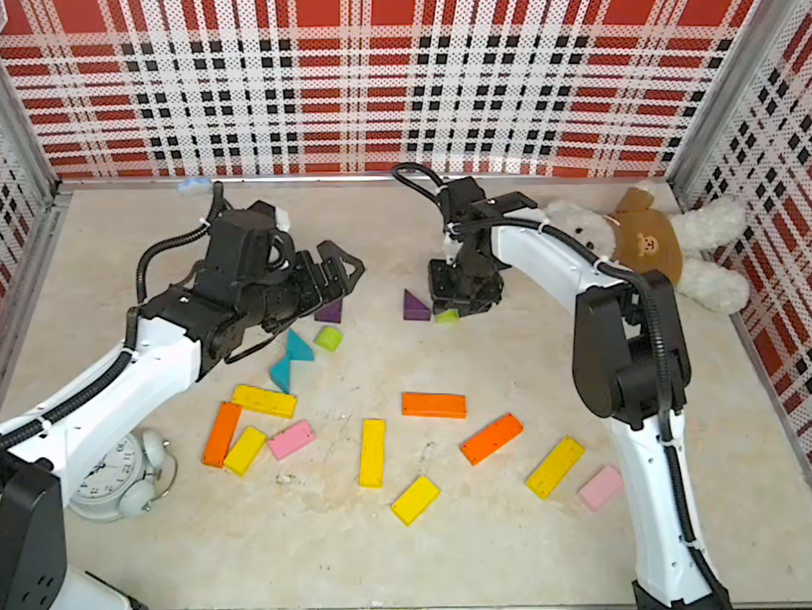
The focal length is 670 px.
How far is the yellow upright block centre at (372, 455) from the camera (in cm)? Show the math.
Actual size ≈ 9.4 cm
Edges: (372, 419), (372, 491)
Apparent size = 491 - 419 = 72 px
Distance = focal length * actual size / apparent size = 670 * 9.4 / 72 = 87.5 cm
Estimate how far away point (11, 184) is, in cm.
118.2
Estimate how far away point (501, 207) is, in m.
0.80
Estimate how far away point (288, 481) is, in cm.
88.7
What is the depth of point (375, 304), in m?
1.07
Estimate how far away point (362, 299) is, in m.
1.07
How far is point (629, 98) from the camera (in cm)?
115.1
